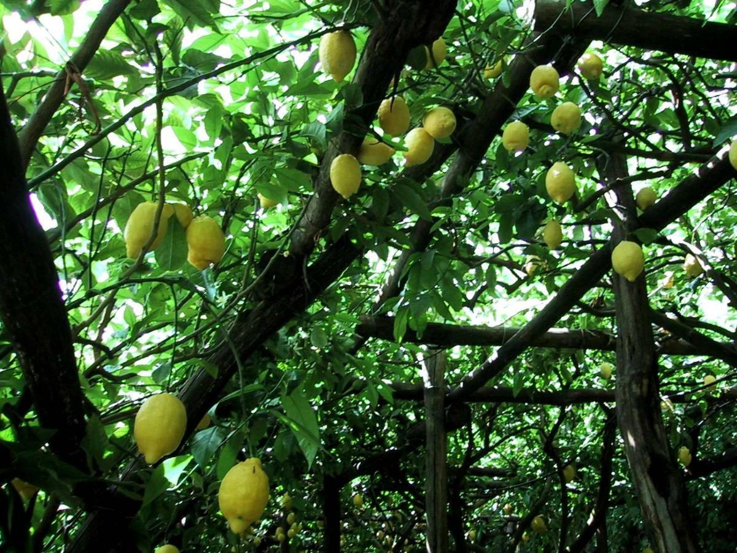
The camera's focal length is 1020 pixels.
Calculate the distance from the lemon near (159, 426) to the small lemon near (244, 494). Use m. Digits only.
0.14
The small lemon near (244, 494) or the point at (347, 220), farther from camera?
point at (347, 220)
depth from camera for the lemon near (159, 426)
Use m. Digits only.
1.32
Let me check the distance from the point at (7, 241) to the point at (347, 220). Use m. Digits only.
0.71
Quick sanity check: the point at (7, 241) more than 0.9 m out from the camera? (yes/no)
yes
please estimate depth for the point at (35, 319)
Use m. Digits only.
1.22
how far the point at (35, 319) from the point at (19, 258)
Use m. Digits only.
0.08
